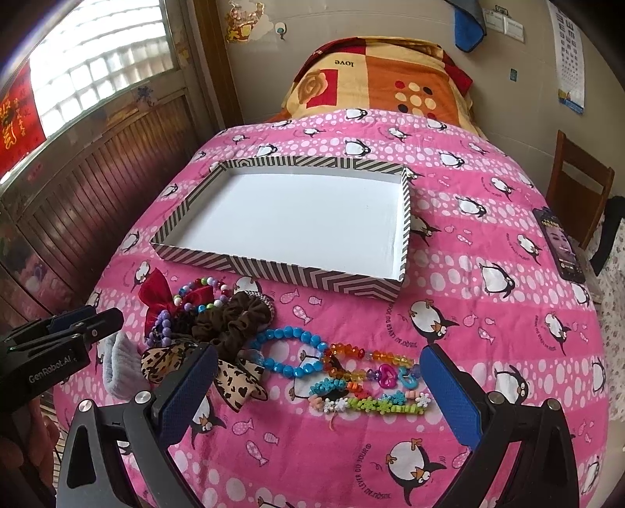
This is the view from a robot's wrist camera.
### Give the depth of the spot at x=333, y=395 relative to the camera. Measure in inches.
Estimated at 7.3in.

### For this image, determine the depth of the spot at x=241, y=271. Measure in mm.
About 262mm.

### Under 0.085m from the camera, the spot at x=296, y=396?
Nope.

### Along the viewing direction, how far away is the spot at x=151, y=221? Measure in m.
Estimated at 0.367m.

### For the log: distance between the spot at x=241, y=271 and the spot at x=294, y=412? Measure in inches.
~6.3in

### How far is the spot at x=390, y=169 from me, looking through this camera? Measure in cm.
Somewhere near 33.6cm.

